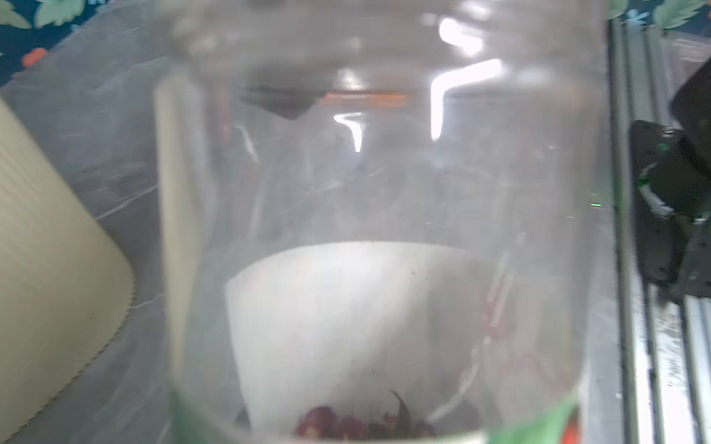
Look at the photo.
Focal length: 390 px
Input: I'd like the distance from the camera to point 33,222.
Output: around 23.0 cm
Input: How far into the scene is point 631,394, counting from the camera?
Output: around 30.5 cm
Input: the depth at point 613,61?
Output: around 50.0 cm
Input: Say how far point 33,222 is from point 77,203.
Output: around 4.4 cm
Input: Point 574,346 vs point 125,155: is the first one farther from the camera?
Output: no
